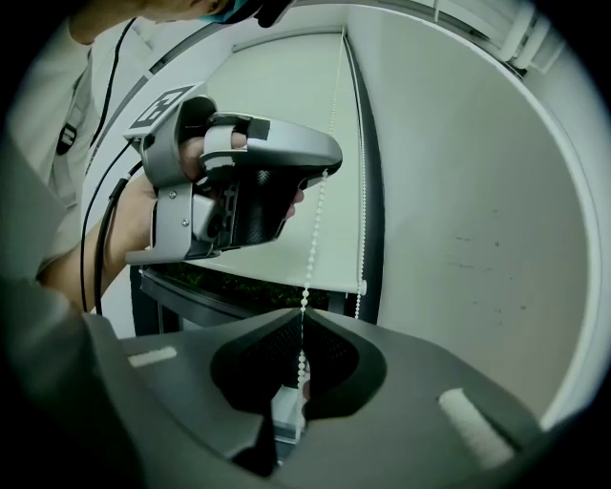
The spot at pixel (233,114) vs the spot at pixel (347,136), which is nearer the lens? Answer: spot at pixel (233,114)
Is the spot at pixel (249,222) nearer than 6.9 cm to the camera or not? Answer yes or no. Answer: No.
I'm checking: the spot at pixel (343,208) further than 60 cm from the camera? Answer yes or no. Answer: No.
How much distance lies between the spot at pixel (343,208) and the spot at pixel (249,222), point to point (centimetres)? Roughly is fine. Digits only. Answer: 16
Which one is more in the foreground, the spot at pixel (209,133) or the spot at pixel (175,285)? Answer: spot at pixel (209,133)
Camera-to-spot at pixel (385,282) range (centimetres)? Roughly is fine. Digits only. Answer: 21
